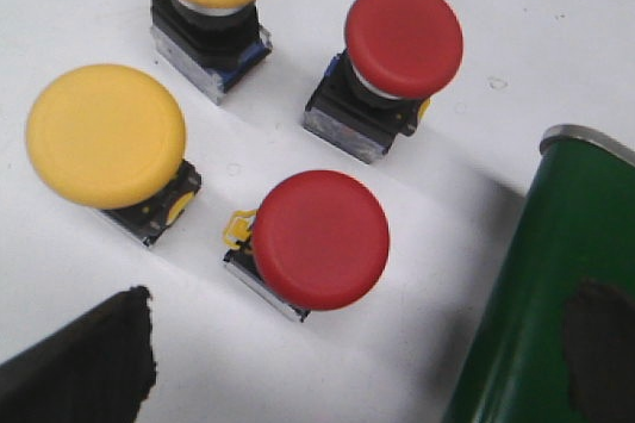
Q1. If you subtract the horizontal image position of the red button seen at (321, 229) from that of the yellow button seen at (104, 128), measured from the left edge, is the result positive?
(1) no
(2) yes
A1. (1) no

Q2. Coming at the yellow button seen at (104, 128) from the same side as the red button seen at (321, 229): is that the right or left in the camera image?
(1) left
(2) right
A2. (2) right

